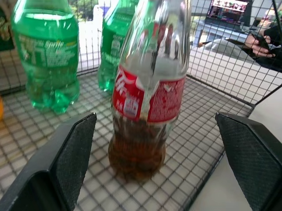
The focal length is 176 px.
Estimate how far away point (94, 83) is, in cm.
29.4
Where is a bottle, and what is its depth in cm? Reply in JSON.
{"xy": [148, 93], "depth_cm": 11.5}
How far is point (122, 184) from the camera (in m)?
0.162
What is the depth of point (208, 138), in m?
0.229
